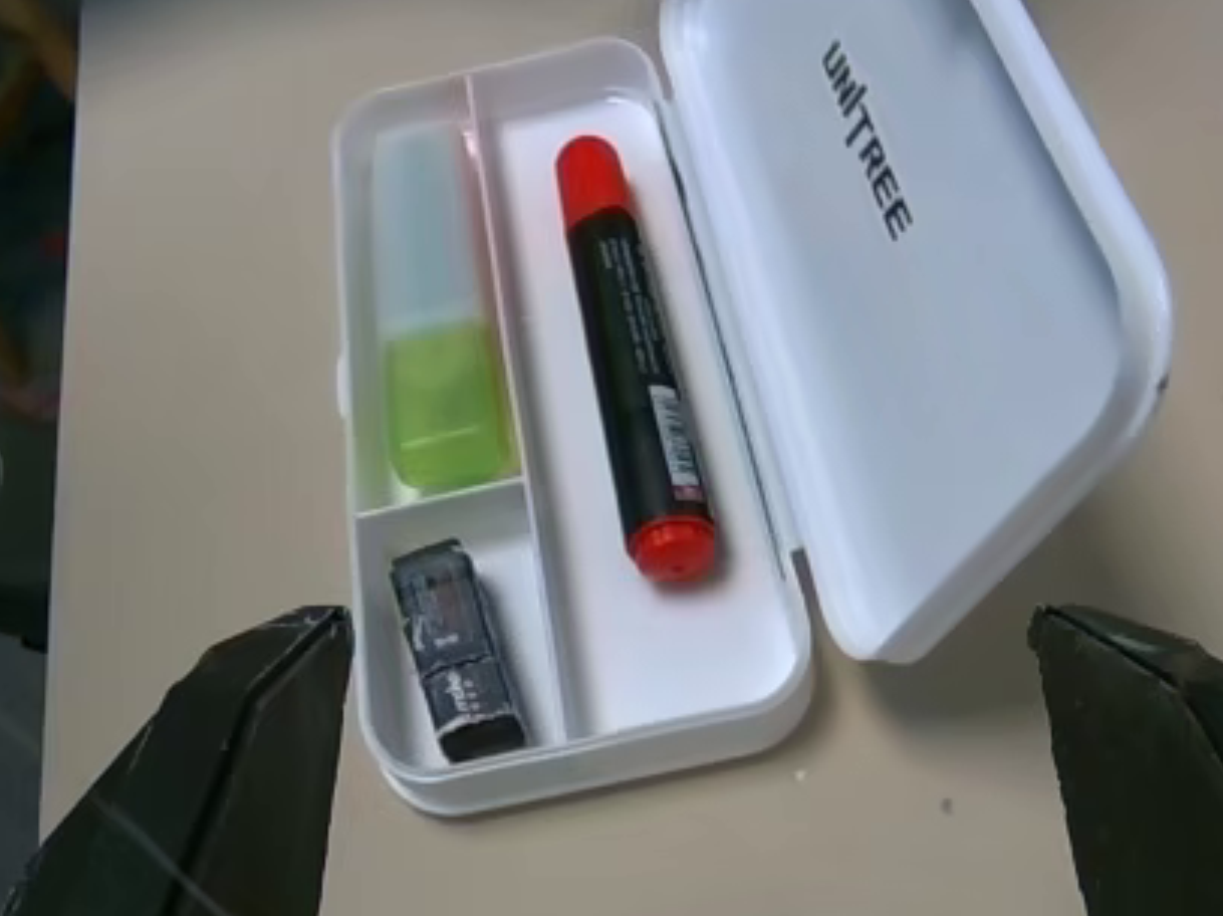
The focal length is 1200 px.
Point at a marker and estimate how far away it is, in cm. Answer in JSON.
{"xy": [649, 432], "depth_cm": 24.1}
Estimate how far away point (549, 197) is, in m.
0.297
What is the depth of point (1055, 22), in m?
0.309
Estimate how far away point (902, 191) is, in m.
0.208
